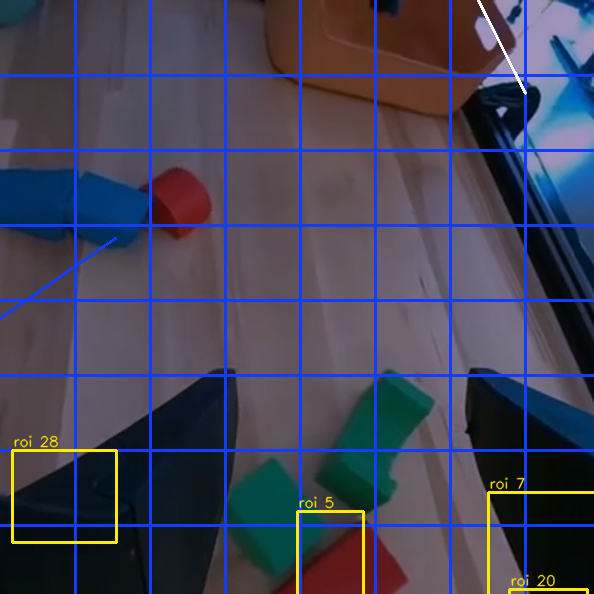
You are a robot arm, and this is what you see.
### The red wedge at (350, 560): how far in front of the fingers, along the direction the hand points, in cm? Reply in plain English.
Roughly 7.5 centimeters.

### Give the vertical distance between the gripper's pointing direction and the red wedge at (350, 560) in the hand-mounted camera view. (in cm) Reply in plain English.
12.4 centimeters down in the wrist view.

